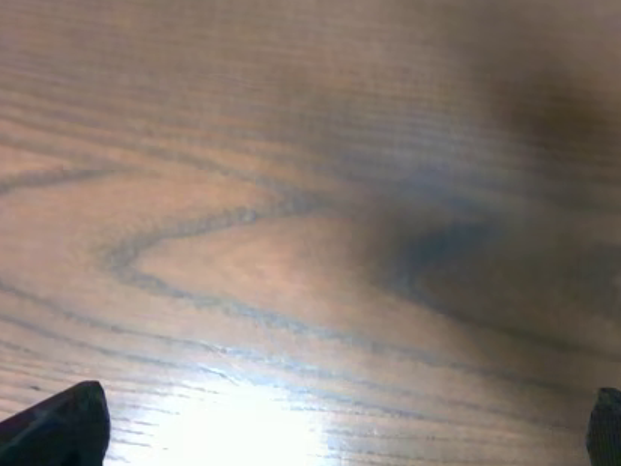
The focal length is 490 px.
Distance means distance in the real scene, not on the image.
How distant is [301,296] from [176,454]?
0.307ft

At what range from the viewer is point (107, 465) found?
232mm

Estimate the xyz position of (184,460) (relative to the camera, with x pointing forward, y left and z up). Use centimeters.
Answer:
(22.9, 5.9, -10.7)

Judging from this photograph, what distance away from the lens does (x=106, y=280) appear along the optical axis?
25.0 centimetres

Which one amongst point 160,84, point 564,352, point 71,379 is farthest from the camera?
point 160,84

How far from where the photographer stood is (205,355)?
238 mm

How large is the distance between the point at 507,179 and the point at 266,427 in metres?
0.169

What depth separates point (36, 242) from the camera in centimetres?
25.8

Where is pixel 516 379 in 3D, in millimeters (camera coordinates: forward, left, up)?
(221, -97, -69)

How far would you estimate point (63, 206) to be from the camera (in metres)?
0.260

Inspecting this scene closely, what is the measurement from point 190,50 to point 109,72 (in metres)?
0.045

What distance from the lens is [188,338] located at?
240mm

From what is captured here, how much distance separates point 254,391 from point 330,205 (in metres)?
0.097

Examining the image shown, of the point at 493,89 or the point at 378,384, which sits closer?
the point at 378,384

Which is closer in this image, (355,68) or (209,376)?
(209,376)

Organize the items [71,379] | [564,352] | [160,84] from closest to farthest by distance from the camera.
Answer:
1. [564,352]
2. [71,379]
3. [160,84]

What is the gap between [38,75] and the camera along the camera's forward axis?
10.88 inches

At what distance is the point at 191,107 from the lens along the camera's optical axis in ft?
0.865

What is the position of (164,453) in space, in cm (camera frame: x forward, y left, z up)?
(23.1, 6.8, -10.3)

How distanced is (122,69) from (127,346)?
0.481 feet

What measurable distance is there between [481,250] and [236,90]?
15.1 cm

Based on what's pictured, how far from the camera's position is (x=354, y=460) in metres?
0.221
